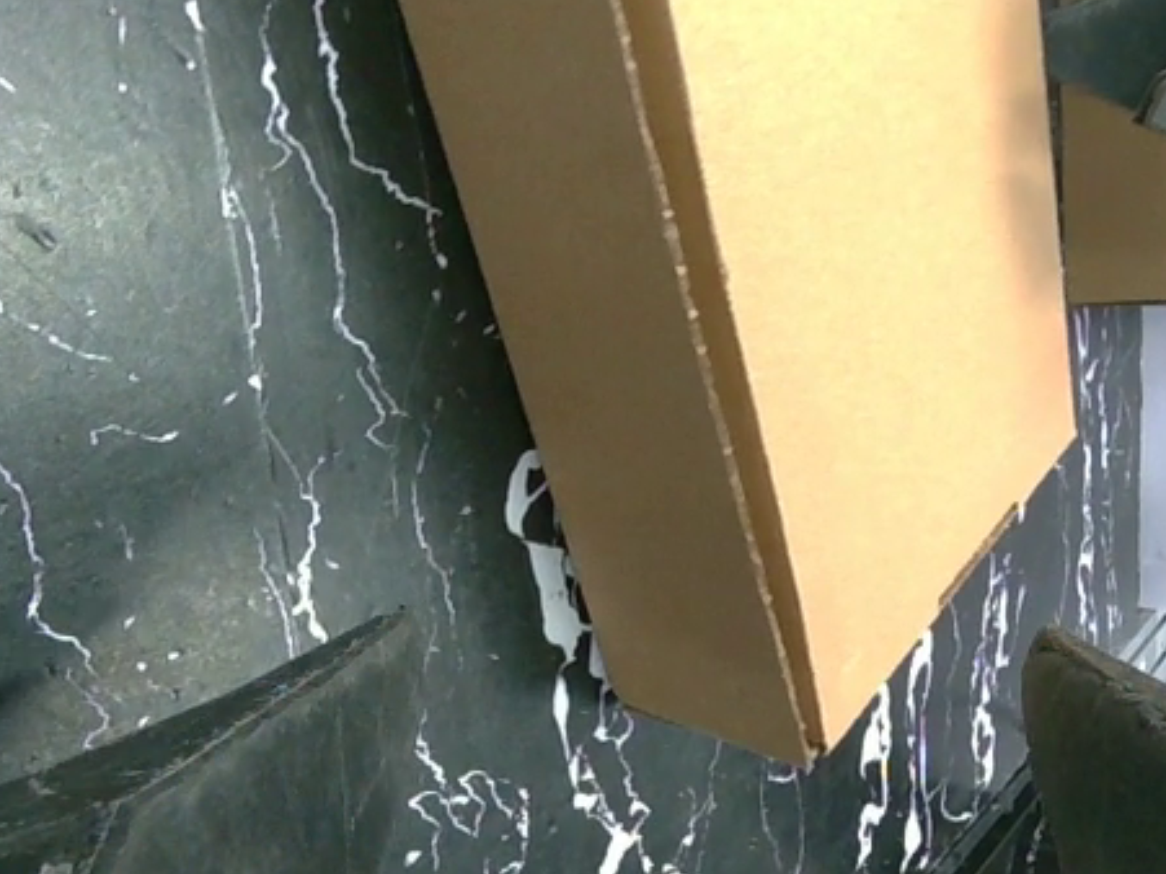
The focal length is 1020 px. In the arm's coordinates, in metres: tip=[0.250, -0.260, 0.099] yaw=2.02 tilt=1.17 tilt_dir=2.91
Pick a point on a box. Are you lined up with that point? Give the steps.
Box: at (743, 122)
Where the gripper would land if lowered vertically: (364, 596)
Offset right in the picture ≈ 0.029 m
Offset up in the picture ≈ 0.086 m
Picture right, in the arm's axes = (cos(yaw), sin(yaw)) = (cos(2.02), sin(2.02)) = (-0.434, 0.901)
Picture up, in the arm's axes = (-sin(yaw), cos(yaw)) = (-0.901, -0.434)
Move = offset right × picture right + offset up × picture up = 0.029 × (-0.434, 0.901) + 0.086 × (-0.901, -0.434) = (-0.090, -0.011) m
Goal = tip + move = (0.250, -0.260) + (-0.090, -0.011) = (0.160, -0.271) m
Distance to move = √((-0.090)² + (-0.011)²) = 0.091 m
Lined up (within 0.02 m)? 0.091 ≥ 0.02, so no
